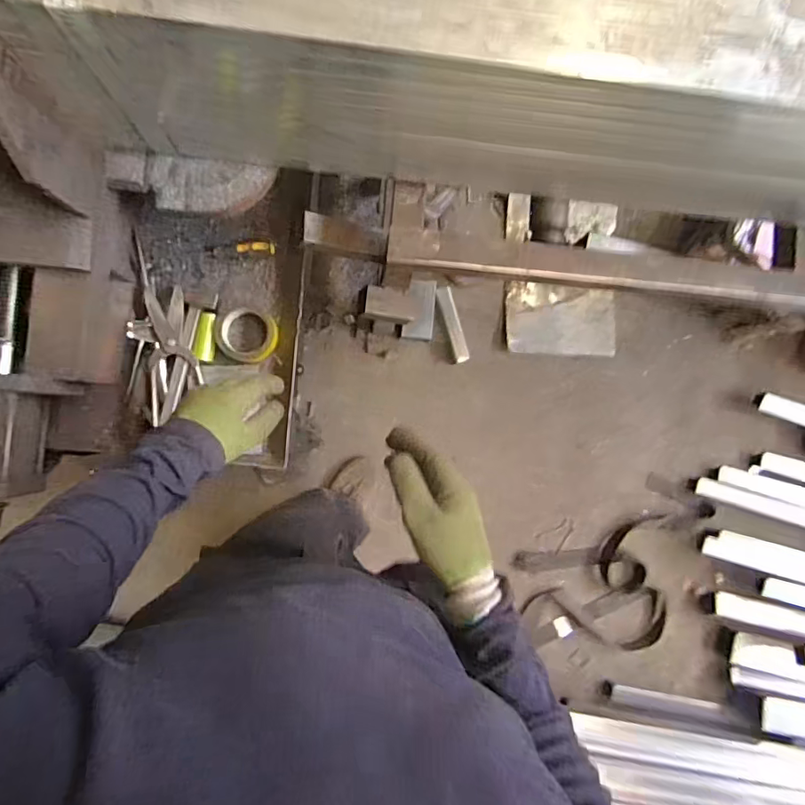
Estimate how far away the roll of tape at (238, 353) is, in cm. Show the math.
Opposite edges: (214, 336), (278, 336)
Actual size ≈ 11.3 cm
Size in pixels = 278 − 214 = 64 px
Focal length ≈ 530 px
Depth = focal length × actual size ÷ size in pixels = 530 × 11.3 ÷ 64 = 93.6 cm
